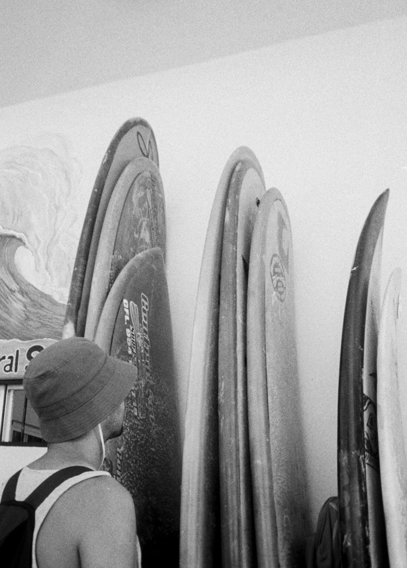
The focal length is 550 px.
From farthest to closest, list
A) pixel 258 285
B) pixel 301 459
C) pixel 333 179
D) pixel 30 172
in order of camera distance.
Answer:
pixel 30 172 > pixel 333 179 > pixel 301 459 > pixel 258 285

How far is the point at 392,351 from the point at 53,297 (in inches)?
47.2

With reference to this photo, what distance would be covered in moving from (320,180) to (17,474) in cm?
130

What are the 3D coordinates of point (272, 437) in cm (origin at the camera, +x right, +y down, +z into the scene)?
(14, 32, 116)

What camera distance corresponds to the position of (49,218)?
2.01 meters

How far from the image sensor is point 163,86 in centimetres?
211

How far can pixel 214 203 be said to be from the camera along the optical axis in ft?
4.21

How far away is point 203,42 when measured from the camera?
6.53 feet

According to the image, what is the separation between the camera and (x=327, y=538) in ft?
3.84

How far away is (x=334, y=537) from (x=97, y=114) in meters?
1.73

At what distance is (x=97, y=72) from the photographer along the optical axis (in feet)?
7.09

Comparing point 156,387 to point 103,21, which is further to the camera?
point 103,21

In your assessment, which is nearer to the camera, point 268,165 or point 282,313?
point 282,313

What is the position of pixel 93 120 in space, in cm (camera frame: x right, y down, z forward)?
(-44, -65, 217)

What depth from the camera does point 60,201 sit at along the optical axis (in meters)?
2.04

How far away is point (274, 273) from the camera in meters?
1.35

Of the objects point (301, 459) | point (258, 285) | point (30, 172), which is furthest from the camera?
point (30, 172)

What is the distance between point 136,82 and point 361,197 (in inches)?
40.8

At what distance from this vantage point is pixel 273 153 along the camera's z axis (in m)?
1.86

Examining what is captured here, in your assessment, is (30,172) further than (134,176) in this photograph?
Yes

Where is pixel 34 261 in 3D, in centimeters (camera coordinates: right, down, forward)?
(-60, -8, 194)

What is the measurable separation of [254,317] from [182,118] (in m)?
1.15

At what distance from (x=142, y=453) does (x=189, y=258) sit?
2.29ft
